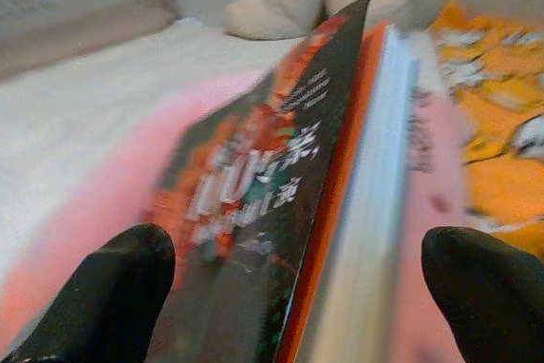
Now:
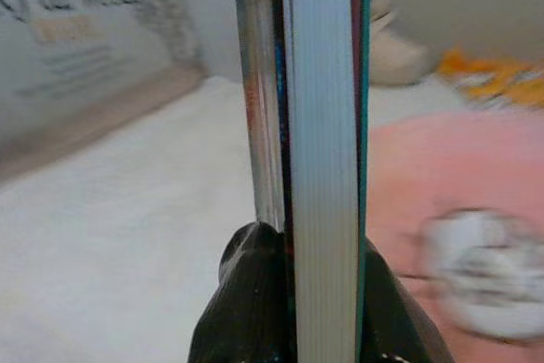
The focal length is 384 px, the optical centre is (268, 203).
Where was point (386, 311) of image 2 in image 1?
on the gripper
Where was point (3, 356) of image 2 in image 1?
out of view
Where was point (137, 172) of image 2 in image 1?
[13, 124]
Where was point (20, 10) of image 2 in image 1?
out of view
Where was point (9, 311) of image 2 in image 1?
out of view
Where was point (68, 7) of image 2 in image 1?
out of view
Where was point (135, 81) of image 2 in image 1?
[69, 16]
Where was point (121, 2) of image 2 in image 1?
out of view
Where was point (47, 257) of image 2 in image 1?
out of view
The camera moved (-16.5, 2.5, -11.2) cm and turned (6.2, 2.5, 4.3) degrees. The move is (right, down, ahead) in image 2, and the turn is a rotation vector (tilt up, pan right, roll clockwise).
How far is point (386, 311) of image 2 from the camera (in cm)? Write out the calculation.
Match in image 1: it moves with the camera, so can't triangulate
Depth by eye ≈ 6.5 cm
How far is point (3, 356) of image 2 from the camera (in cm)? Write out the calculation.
Match in image 1: out of view, so can't triangulate
Depth by eye ≈ 32.8 cm
